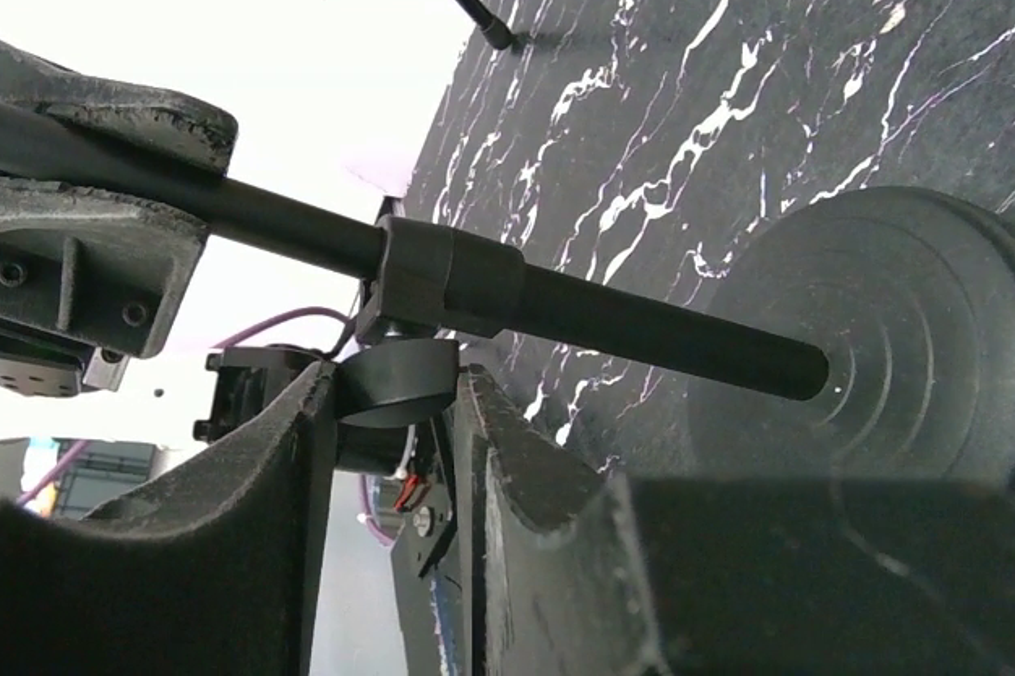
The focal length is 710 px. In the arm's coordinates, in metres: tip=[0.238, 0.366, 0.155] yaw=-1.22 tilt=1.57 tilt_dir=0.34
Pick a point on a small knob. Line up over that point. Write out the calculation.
Small knob: pixel (396, 383)
Going straight down, the gripper lands at: (868, 481)
Offset right in the image ~ 0.010 m, ignoring height (the point only appears left of the landing spot because of the viewpoint)
Offset up in the image ~ -0.009 m, ignoring height (the point only appears above the landing spot because of the viewpoint)
Image right, in the arm's axes = (cos(yaw), sin(yaw)) = (cos(-1.22), sin(-1.22)) = (0.344, -0.939)
Image up, in the arm's axes = (-sin(yaw), cos(yaw)) = (0.939, 0.344)
Move = offset right * image right + offset up * image up = 0.010 * (0.344, -0.939) + (-0.009) * (0.939, 0.344) = (-0.005, -0.012) m
New position = tip + move = (0.238, 0.366) + (-0.005, -0.012) = (0.233, 0.354) m
Length of the move = sqrt((-0.005)**2 + (-0.012)**2) = 0.013 m
Lined up already (within 0.02 m)? 0.013 < 0.02, so yes
